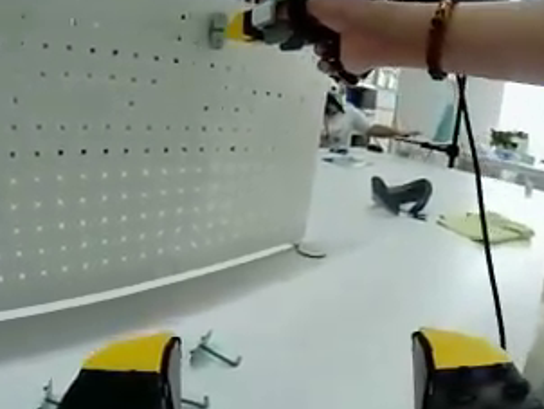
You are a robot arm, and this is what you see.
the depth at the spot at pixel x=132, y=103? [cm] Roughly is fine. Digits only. 38
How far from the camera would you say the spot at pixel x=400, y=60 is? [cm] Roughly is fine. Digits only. 26
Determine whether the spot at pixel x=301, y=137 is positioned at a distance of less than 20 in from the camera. No
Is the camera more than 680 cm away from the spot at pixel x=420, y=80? No
